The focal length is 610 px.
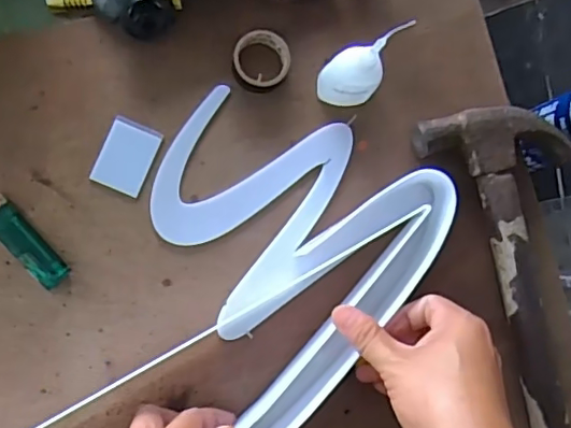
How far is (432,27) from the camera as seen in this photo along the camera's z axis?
0.51 m

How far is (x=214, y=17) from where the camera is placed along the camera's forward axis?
0.48 m

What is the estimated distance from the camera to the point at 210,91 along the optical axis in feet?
1.58

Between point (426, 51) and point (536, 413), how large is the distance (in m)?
0.30

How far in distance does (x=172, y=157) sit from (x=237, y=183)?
54 mm

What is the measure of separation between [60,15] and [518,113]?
372mm

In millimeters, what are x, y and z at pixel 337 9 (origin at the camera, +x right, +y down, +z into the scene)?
(42, -169, 505)

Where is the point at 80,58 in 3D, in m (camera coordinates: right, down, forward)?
(-0.159, -0.121, 0.464)

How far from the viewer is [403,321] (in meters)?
0.45

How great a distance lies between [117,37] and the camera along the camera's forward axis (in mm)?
465

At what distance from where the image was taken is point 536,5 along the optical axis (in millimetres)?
746

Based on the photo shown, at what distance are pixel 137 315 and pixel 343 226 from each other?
0.17 metres

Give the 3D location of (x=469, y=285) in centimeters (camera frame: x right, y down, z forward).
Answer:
(14.8, 5.8, 50.2)

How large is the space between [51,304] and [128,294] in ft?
0.19

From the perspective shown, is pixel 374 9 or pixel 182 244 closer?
pixel 182 244

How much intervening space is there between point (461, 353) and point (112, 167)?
28.0cm

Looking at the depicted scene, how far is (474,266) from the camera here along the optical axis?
0.50m

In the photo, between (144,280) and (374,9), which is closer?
(144,280)

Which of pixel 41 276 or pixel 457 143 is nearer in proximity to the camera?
pixel 41 276

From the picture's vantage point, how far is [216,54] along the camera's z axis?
1.591 ft

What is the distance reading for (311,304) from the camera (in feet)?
1.56
